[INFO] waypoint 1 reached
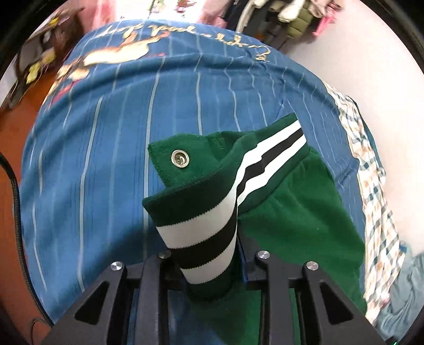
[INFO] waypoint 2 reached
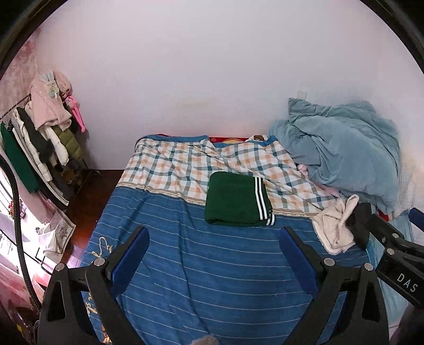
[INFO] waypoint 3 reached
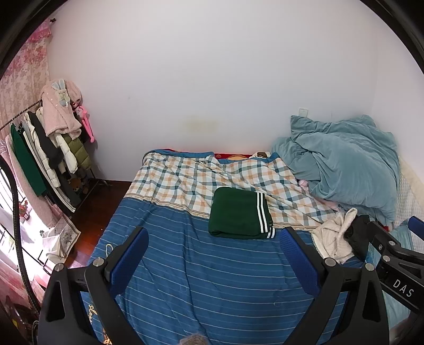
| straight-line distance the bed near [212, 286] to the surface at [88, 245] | 1.176 metres. |
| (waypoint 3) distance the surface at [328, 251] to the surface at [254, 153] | 0.898 metres. |
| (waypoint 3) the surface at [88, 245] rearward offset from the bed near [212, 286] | 0.451 metres. |
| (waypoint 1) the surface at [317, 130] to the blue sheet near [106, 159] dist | 0.426 metres. |
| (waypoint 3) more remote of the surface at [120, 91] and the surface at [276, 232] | The surface at [120, 91]. |
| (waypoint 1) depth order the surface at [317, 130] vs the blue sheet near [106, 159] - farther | The surface at [317, 130]. |
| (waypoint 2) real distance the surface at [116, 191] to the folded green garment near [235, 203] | 0.681 metres. |
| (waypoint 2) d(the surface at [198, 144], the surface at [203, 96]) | 0.340 metres. |
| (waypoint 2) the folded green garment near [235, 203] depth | 0.722 metres. |
